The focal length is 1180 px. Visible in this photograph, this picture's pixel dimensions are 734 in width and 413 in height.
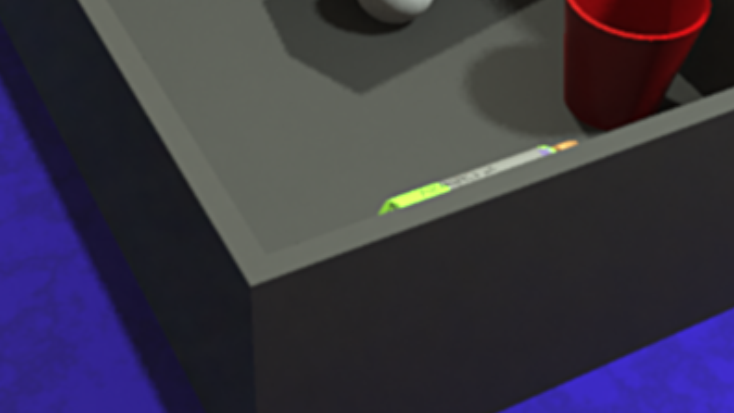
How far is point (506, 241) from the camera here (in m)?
0.496

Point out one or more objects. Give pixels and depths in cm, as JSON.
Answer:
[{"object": "cup", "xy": [618, 62], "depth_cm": 70.0}]

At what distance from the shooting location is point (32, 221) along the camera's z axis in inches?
26.74

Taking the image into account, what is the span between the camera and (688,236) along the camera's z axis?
0.572 meters

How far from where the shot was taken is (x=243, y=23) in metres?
0.812

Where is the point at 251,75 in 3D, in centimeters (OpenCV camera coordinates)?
(-7.6, -8.6, 77.4)

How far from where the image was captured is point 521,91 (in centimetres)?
77.4

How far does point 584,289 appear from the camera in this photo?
55.7cm

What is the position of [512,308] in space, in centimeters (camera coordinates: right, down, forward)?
(6.6, 4.7, 53.6)

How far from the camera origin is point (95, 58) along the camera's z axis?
555mm

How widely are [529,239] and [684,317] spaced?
0.562 ft

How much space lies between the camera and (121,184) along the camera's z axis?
0.600 m

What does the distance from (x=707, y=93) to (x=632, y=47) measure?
0.112 metres
